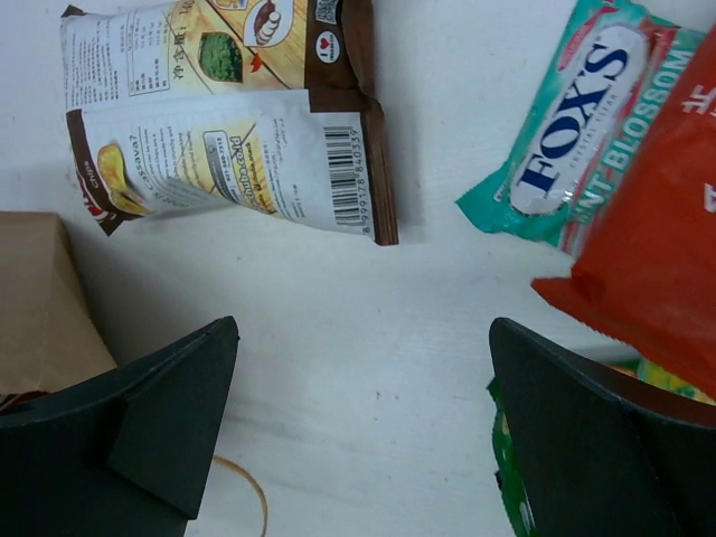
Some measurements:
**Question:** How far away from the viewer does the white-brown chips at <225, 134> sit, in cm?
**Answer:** ~25.6 centimeters

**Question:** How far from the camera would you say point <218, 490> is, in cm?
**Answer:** ~43.3 centimeters

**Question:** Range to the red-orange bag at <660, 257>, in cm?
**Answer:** ~16.4 centimeters

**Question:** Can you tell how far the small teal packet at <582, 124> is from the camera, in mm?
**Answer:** ~211 millimeters

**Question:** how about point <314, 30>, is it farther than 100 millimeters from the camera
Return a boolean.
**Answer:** true

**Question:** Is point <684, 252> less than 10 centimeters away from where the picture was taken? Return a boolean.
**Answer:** false

